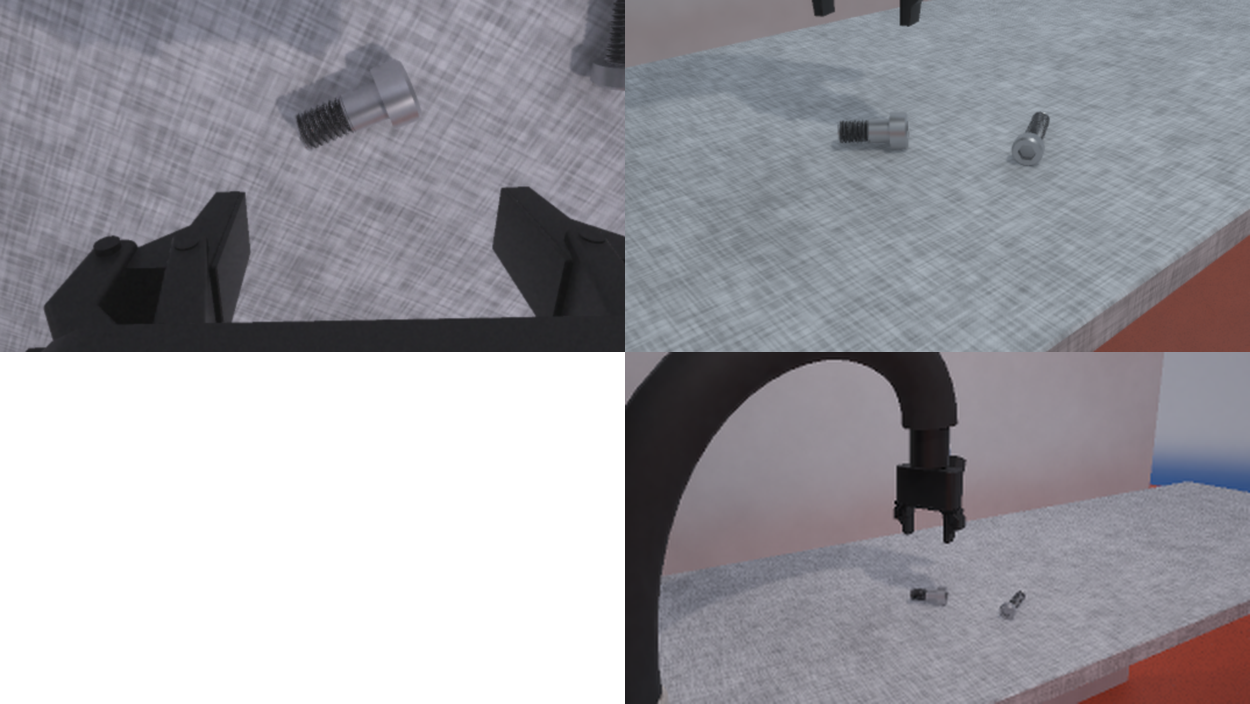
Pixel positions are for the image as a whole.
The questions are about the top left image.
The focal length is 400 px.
**Give the distance from the end effector fingertips to the bolt located at [362, 107].**
8.3 centimeters from the fingertips.

